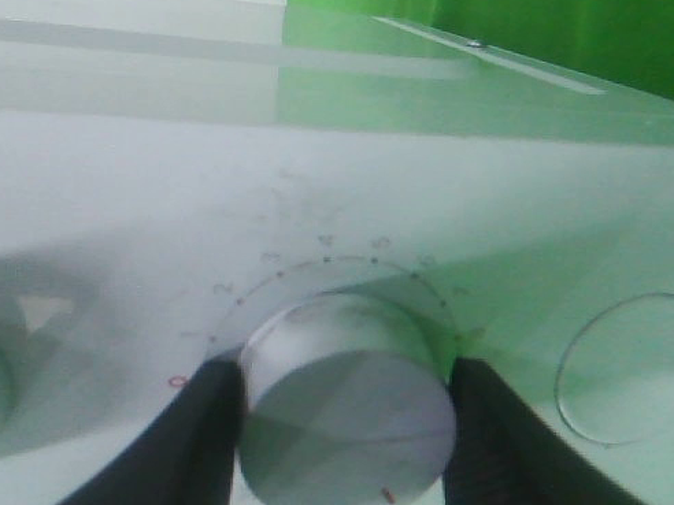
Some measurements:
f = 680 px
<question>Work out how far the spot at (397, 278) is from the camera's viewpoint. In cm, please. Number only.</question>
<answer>11.8</answer>
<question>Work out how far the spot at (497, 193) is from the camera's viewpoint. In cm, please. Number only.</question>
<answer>11.5</answer>
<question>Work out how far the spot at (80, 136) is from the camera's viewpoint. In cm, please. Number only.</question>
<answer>10.1</answer>
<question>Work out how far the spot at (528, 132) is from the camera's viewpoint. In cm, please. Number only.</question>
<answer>11.8</answer>
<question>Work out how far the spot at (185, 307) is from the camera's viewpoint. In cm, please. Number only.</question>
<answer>11.5</answer>
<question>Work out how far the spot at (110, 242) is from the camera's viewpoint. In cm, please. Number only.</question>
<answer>10.9</answer>
